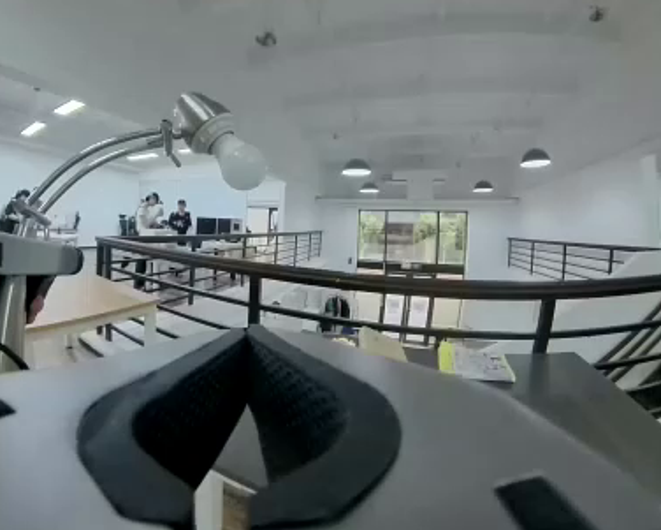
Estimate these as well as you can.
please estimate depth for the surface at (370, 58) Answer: 10.7 feet
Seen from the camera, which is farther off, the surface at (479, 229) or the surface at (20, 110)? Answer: the surface at (479, 229)
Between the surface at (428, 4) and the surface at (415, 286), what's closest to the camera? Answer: the surface at (415, 286)
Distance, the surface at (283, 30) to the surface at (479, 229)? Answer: 22.2 feet
